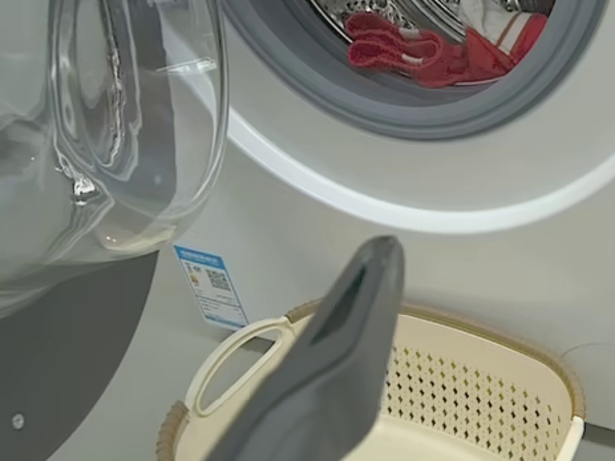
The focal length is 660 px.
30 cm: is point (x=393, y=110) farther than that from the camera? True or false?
True
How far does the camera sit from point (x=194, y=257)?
68.0 cm
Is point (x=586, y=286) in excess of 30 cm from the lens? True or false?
True
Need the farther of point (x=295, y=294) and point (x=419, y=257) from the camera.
Point (x=295, y=294)
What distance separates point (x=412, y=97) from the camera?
48.4 cm
